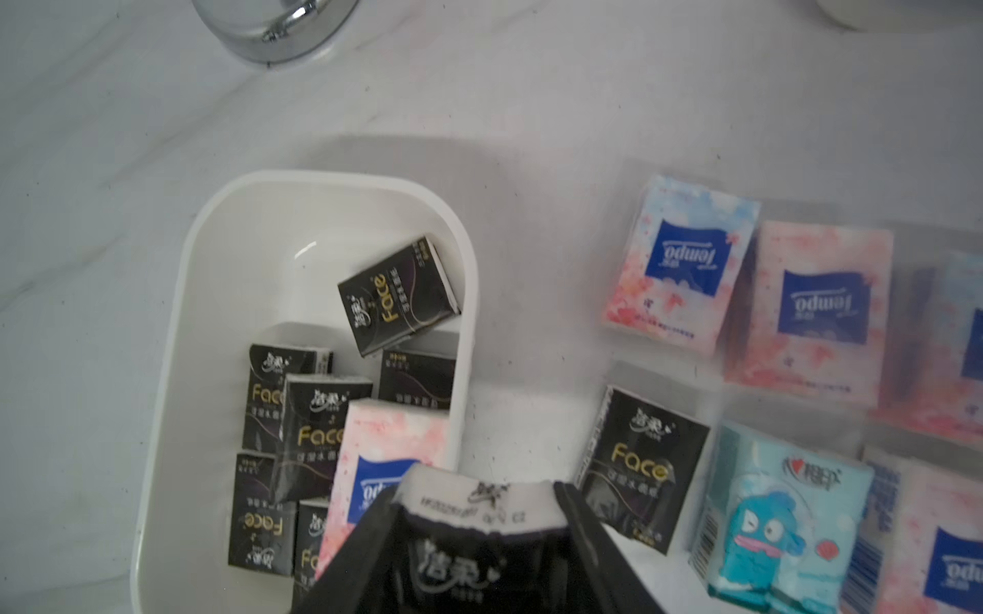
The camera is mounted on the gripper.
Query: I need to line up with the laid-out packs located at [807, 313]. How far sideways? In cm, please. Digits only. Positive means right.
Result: 14.7
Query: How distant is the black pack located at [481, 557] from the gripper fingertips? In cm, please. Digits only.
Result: 2.9
